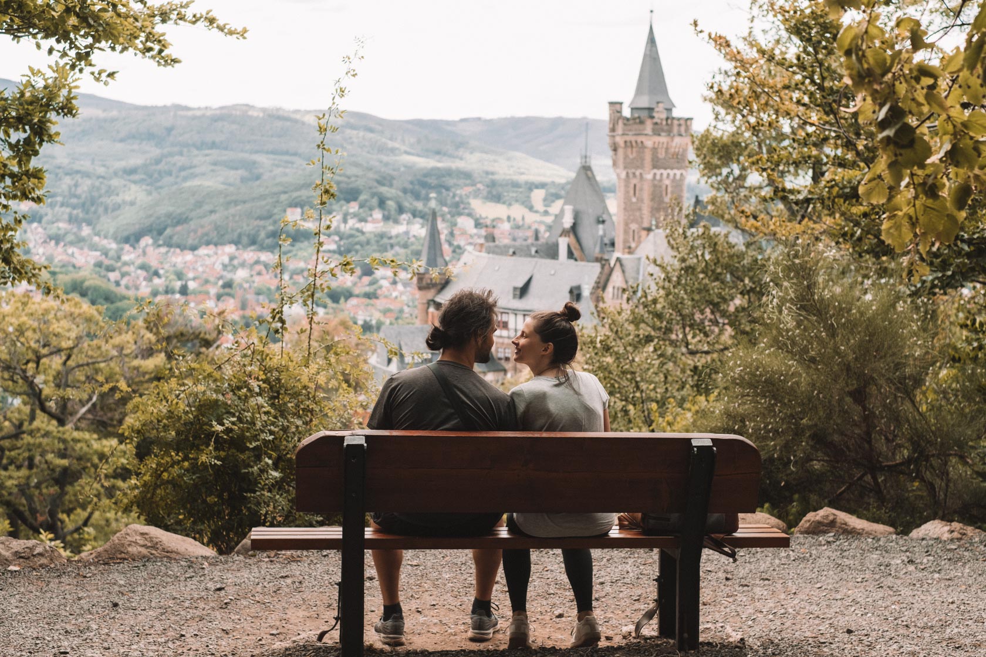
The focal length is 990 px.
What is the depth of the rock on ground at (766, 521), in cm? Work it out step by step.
Edges: (738, 515), (786, 525)
Real span ≈ 33.1 cm
Span in pixels = √((786 - 738)² + (525 - 515)²) = 49 px
Distance = focal length × real span / span in pixels = 990 × 33.1 / 49 = 668.8 cm
